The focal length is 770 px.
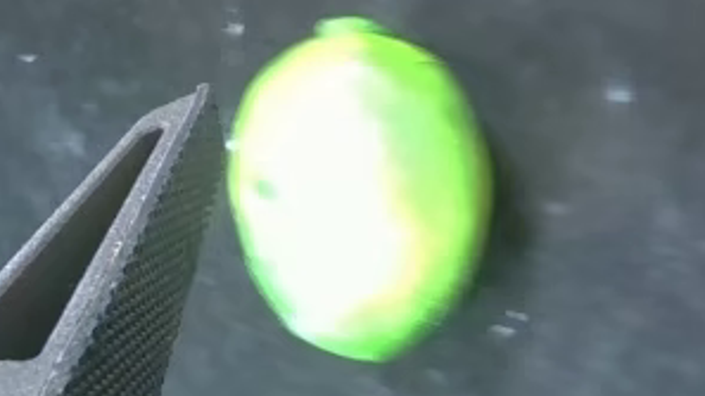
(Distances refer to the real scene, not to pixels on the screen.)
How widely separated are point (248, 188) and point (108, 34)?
10.6 cm

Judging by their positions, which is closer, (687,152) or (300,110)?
(300,110)

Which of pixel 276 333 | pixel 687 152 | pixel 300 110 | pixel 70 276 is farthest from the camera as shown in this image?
pixel 276 333

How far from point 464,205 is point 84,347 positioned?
0.111m

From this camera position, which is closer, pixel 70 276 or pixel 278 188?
pixel 70 276

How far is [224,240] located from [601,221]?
0.376 feet

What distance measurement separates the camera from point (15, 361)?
85 millimetres

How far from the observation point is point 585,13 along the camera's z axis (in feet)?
0.694

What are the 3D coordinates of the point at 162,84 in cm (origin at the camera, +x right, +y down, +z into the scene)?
(-6.0, -3.7, 25.5)

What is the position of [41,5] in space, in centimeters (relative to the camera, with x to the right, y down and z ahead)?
(-10.4, -6.5, 27.1)

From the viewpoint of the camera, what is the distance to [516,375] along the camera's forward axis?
0.708 ft

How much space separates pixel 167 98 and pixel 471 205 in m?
0.118

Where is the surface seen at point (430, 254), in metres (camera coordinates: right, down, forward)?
(0.018, 0.013, 0.177)

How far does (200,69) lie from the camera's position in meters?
0.251

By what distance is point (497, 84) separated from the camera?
0.720ft

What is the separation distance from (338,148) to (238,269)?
0.084 meters

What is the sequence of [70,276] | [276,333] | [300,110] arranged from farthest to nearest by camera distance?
[276,333] > [300,110] > [70,276]

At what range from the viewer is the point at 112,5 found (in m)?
0.262

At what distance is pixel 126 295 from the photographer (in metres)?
0.094

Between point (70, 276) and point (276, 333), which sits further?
point (276, 333)

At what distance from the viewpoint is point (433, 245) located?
6.95 inches

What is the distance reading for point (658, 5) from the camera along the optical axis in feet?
0.672

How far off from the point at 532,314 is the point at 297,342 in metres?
0.071
